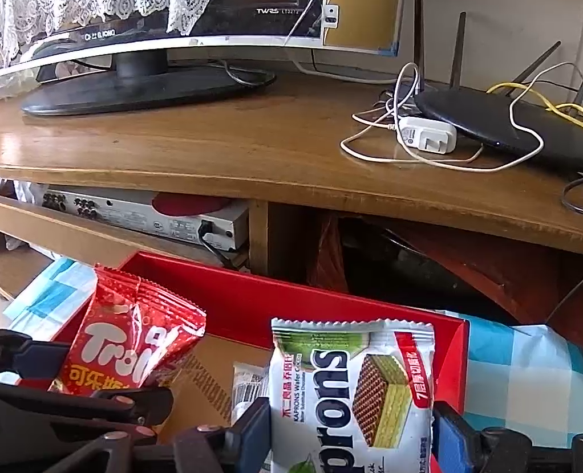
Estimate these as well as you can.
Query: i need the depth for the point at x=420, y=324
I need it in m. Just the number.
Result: 0.126
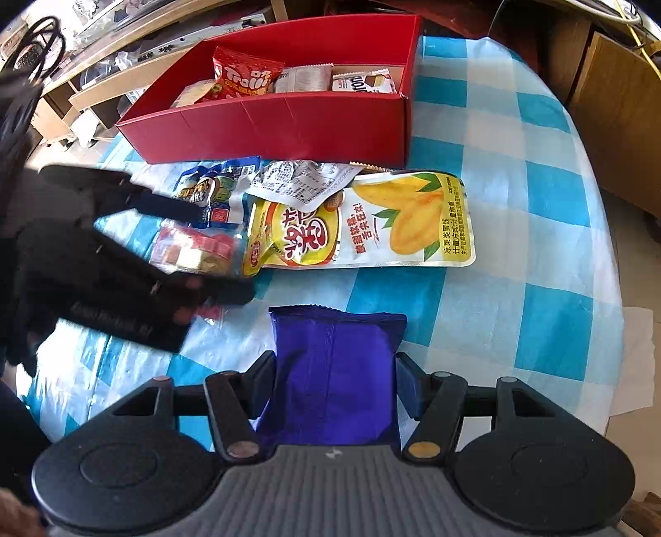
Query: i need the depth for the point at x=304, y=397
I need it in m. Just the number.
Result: 0.125
